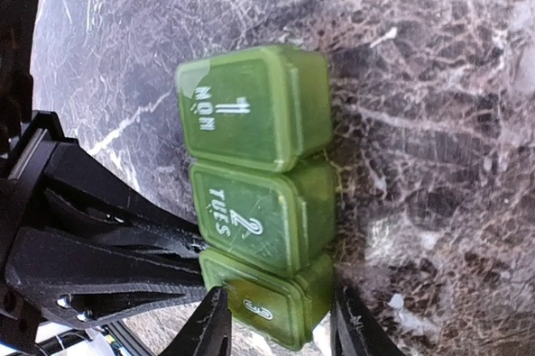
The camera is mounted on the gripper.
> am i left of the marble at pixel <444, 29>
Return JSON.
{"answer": true}
